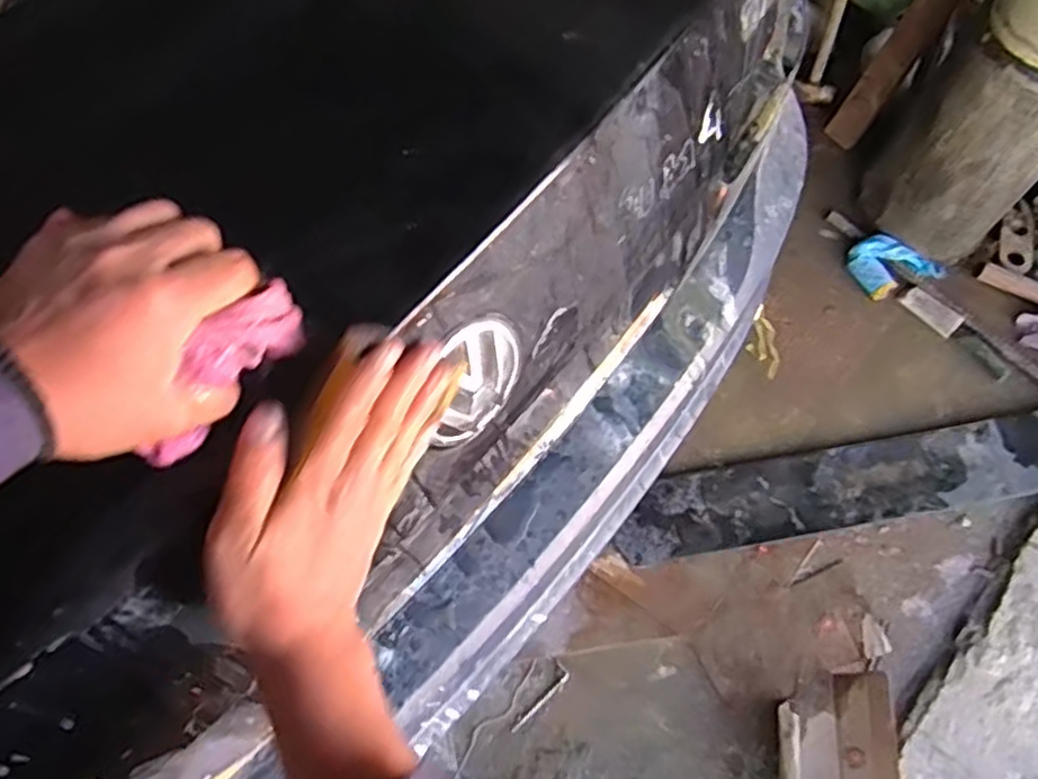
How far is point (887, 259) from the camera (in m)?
1.694
